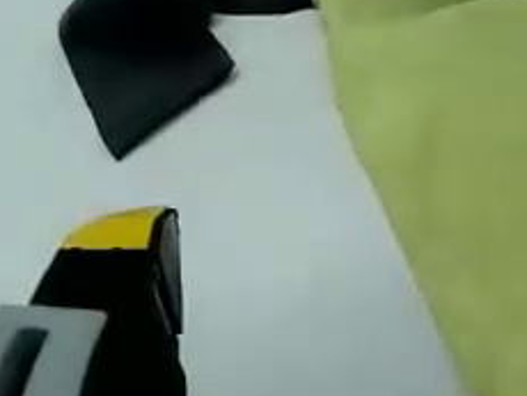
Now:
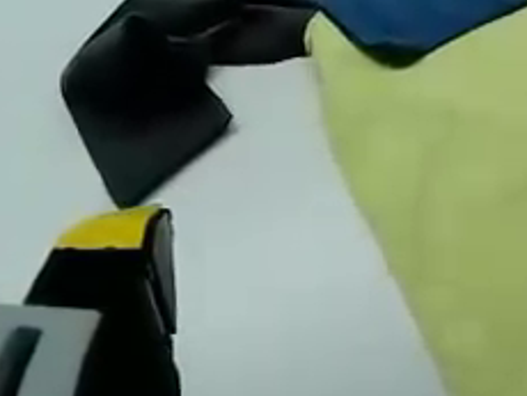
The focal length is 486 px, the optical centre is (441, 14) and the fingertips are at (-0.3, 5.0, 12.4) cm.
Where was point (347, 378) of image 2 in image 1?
[344, 336]
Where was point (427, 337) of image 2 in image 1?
[427, 297]
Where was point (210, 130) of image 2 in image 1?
[211, 76]
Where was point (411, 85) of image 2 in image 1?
[416, 43]
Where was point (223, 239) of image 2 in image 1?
[220, 186]
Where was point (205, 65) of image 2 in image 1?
[208, 12]
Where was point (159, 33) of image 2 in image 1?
out of view
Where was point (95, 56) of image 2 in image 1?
out of view
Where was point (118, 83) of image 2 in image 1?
[119, 24]
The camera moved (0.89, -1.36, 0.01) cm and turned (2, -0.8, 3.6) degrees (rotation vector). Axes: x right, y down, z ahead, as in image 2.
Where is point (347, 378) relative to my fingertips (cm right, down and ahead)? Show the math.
Match in image 1: (344, 336)
Lens distortion: too large to triangulate
Depth ~ 15.1 cm
Right of the camera ~ -3.8 cm
Down from the camera ~ 14.6 cm
Offset = (right, down, depth) - fingertips = (-3.8, 14.6, 15.1) - (-0.3, 5.0, 12.4) = (-3.5, 9.6, 2.7) cm
Would closing now pinch that exact spot? no
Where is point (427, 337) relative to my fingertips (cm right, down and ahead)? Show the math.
Match in image 1: (427, 297)
Lens distortion: too large to triangulate
Depth ~ 16.7 cm
Right of the camera ~ -0.6 cm
Down from the camera ~ 13.3 cm
Offset = (right, down, depth) - fingertips = (-0.6, 13.3, 16.7) - (-0.3, 5.0, 12.4) = (-0.3, 8.3, 4.3) cm
Would closing now pinch that exact spot? no
